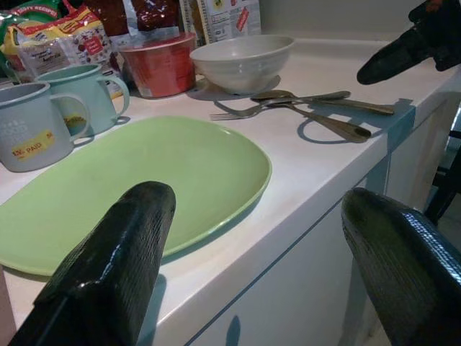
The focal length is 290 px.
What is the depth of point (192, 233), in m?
0.204
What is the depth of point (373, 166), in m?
0.312
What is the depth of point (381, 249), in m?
0.076
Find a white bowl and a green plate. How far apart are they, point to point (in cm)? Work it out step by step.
White bowl: pixel (240, 64), depth ≈ 38.0 cm
Green plate: pixel (217, 171), depth ≈ 27.6 cm
Gap across the image ≈ 14.1 cm
Depth gap = 38.0 − 27.6 = 10.4 cm
Total distance = √(gap across the image² + depth gap²) = √(14.1² + 10.4²) = 17.5 cm
